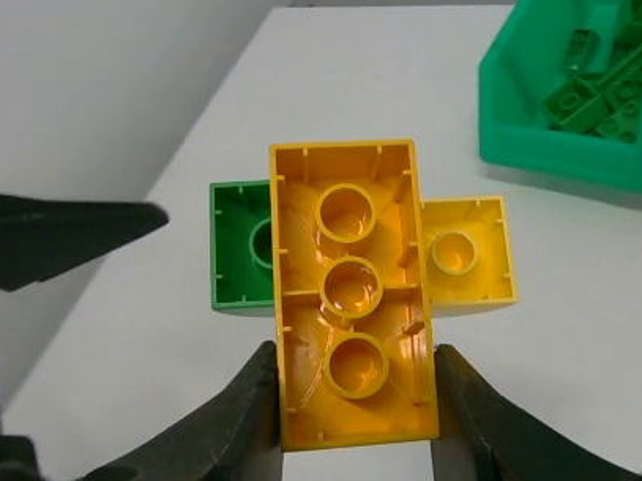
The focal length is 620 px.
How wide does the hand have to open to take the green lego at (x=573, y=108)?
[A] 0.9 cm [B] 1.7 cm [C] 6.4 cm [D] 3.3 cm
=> D
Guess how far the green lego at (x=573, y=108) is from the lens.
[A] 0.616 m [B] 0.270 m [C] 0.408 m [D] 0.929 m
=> C
